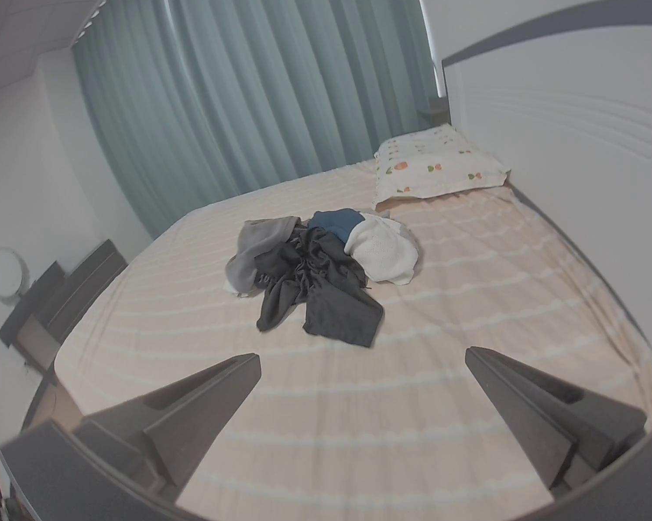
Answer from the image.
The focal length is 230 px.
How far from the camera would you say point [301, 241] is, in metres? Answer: It's 0.557 m away.
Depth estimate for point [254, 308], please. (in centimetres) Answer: About 53.2 cm from the camera.
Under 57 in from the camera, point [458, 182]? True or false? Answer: true
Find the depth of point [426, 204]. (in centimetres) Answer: Somewhere near 61.9 cm.
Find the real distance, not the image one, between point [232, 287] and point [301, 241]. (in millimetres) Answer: About 211 mm, straight-line.
